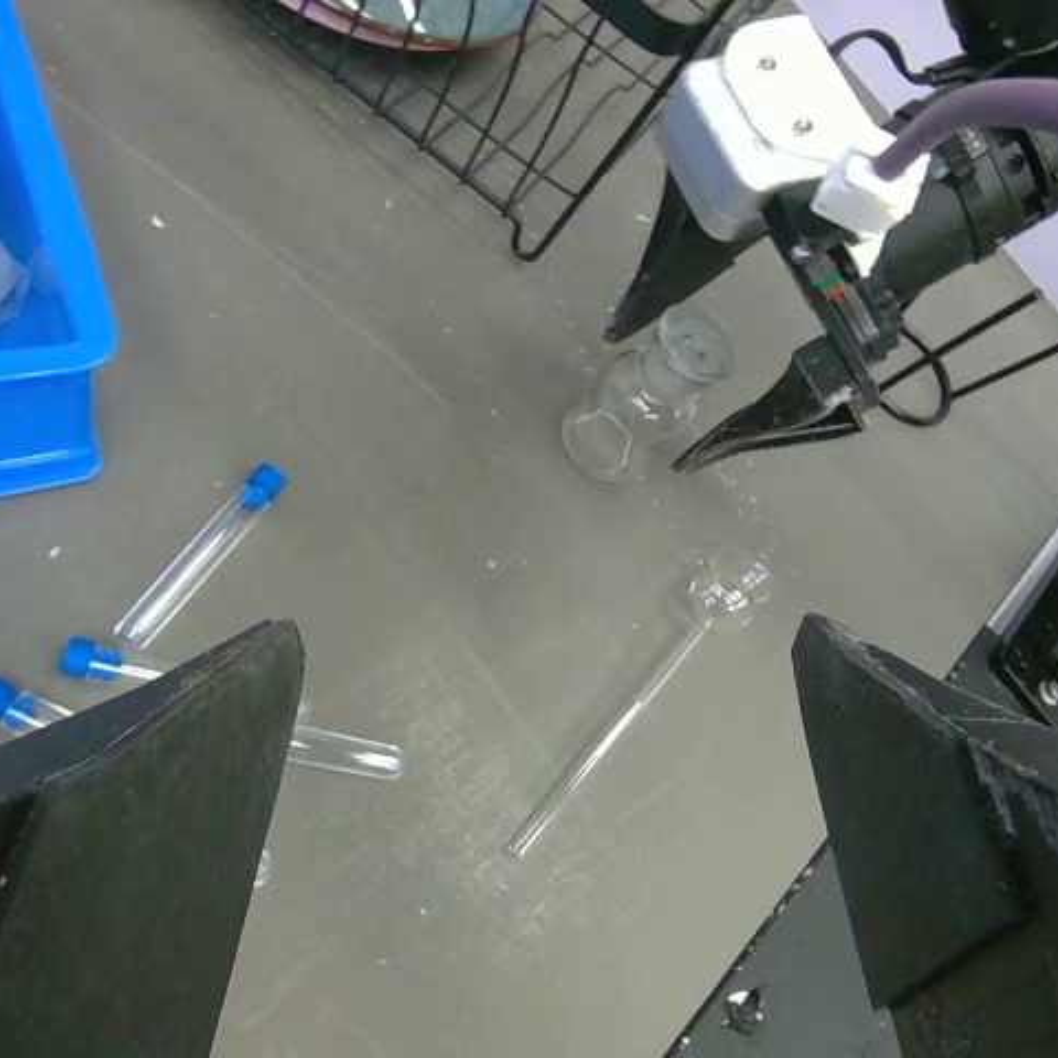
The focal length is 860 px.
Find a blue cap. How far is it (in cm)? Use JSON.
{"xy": [82, 651], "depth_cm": 28.7}
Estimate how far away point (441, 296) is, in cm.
42.6
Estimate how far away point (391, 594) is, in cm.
35.3
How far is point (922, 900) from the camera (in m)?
0.10
